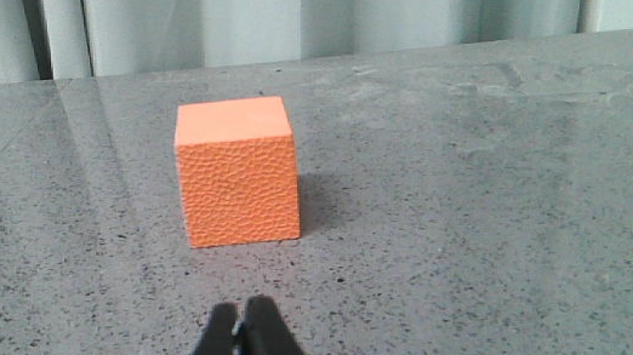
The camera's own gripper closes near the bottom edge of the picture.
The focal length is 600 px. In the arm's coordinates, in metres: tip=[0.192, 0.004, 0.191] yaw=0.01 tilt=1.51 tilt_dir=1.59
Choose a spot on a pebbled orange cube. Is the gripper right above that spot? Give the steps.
Pebbled orange cube: pixel (234, 172)
Spot straight below the gripper: below the picture
Error right in the picture ≈ -0.012 m
Error up in the picture ≈ 0.179 m
Picture right, in the arm's axes = (cos(yaw), sin(yaw)) = (cos(0.01), sin(0.01)) = (1.000, 0.010)
Picture up, in the arm's axes = (-sin(yaw), cos(yaw)) = (-0.010, 1.000)
Move = error right * picture right + error up * picture up = -0.012 * (1.000, 0.010) + 0.179 * (-0.010, 1.000) = (-0.014, 0.179) m
New position = tip + move = (0.192, 0.004) + (-0.014, 0.179) = (0.178, 0.183) m
Distance to move = sqrt((-0.014)^2 + 0.179^2) = 0.180 m
Lined up (within 0.02 m)? 0.180 >= 0.02, so no
